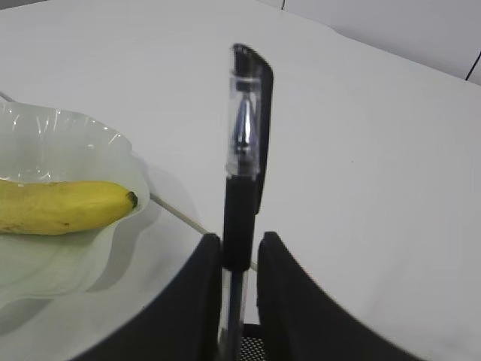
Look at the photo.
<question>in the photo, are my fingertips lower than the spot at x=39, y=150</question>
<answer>Yep.</answer>
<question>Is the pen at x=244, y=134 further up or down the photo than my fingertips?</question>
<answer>Up.</answer>
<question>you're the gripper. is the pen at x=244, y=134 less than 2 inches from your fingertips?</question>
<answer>Yep.</answer>
